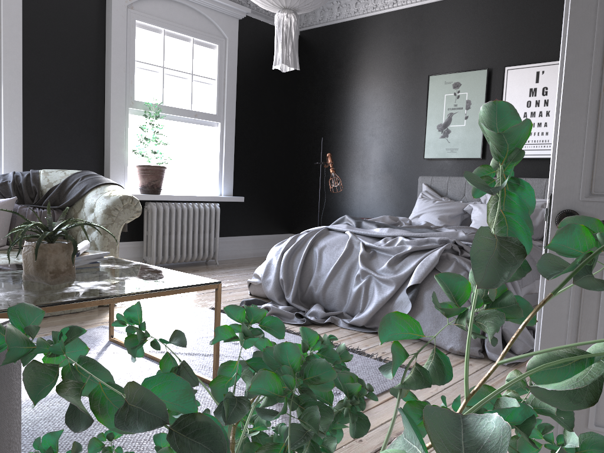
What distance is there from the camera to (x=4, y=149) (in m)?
5.08

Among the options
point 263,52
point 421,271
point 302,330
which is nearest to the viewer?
point 302,330

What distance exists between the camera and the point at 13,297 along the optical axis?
6.94 feet

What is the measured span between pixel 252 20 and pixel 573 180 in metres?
6.60

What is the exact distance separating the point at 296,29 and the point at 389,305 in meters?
2.07

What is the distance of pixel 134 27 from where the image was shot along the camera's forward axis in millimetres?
6005

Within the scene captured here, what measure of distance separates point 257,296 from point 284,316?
0.91m

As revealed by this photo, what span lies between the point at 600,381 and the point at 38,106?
19.9 ft

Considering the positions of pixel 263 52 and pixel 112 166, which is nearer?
pixel 112 166

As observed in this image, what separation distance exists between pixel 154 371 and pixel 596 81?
8.17 feet

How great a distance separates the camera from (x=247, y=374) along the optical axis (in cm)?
50

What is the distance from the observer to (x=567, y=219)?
35 centimetres

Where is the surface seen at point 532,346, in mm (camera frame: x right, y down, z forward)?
(1611, 766, 3658)

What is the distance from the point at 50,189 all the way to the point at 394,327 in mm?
4919

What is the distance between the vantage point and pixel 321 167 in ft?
26.4

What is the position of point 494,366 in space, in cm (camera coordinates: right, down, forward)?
(9, 6, 26)

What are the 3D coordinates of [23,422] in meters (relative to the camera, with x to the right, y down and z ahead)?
(-1.19, 0.79, 2.25)

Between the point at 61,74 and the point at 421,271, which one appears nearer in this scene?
the point at 421,271

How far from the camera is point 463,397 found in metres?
2.76

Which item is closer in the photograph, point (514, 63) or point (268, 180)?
point (514, 63)

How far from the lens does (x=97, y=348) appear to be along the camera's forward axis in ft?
10.7

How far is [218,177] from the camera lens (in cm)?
714

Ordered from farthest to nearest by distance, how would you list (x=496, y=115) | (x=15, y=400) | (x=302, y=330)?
(x=15, y=400)
(x=302, y=330)
(x=496, y=115)
